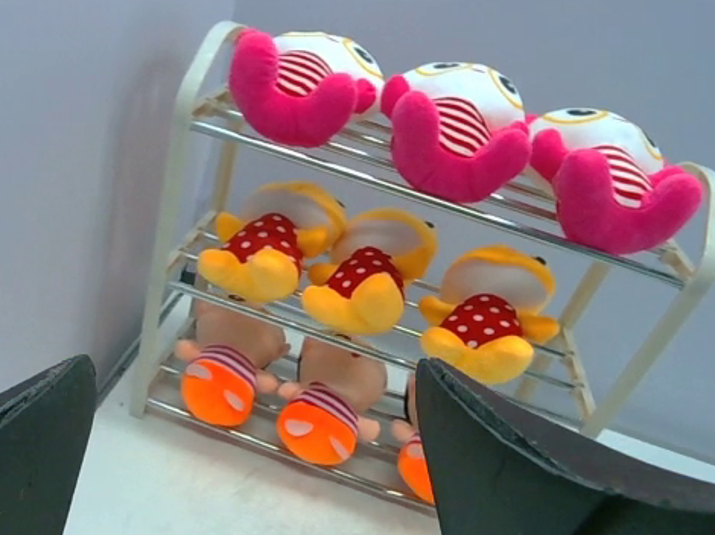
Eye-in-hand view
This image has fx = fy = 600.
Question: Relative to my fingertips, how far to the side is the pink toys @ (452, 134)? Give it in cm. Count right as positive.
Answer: 13.8

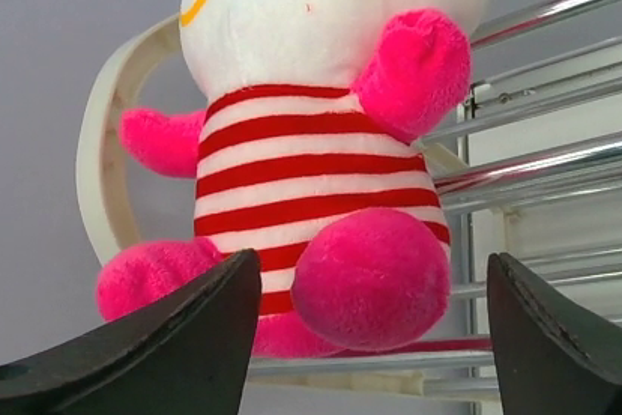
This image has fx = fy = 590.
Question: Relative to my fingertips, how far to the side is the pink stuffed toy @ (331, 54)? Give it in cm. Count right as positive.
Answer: -1.5

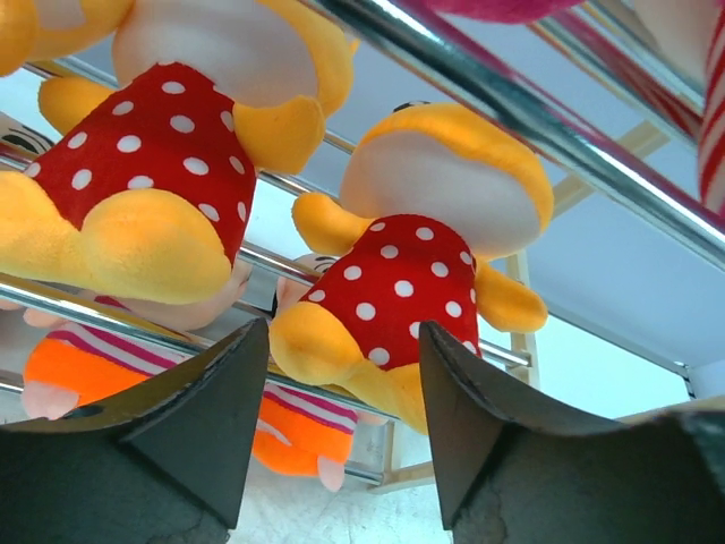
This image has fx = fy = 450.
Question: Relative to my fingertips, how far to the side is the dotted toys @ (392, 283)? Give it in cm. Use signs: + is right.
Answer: 1.9

